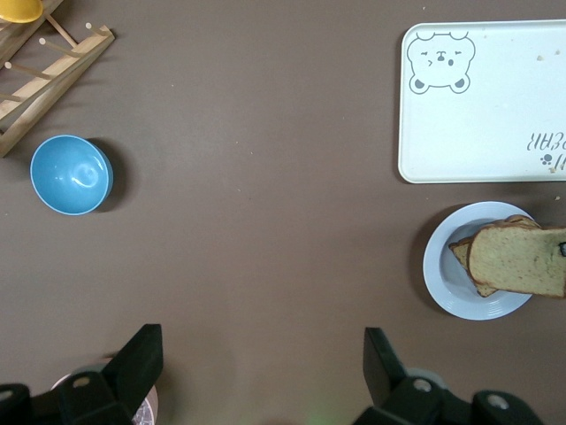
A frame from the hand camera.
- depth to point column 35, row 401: 10 centimeters
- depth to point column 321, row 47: 59 centimeters
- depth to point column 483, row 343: 67 centimeters
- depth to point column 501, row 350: 67 centimeters
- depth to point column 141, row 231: 64 centimeters
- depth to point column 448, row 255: 62 centimeters
